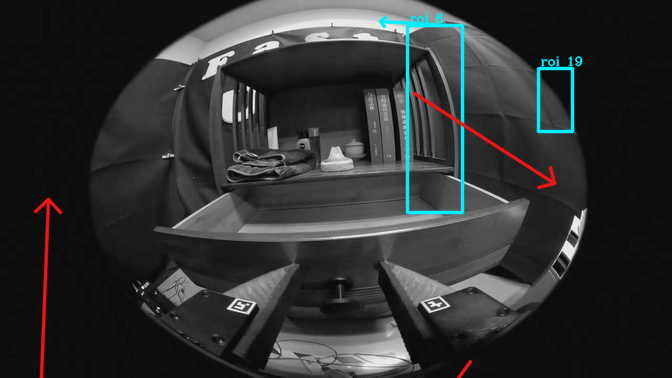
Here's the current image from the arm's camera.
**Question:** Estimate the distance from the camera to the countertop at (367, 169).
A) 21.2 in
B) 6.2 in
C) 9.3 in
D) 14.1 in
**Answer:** D)

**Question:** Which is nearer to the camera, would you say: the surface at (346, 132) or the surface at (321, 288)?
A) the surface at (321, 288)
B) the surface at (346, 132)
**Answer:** A)

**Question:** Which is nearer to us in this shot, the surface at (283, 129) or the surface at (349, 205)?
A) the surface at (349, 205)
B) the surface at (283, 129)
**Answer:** A)

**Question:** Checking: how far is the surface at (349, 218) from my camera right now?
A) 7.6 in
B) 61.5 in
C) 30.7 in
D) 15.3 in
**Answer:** D)

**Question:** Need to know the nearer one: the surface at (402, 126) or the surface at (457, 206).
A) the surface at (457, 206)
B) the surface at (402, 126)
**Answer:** A)

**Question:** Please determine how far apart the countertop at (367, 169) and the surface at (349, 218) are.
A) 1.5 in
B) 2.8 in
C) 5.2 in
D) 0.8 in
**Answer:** C)

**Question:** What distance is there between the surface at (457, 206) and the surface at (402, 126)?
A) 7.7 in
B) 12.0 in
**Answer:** B)

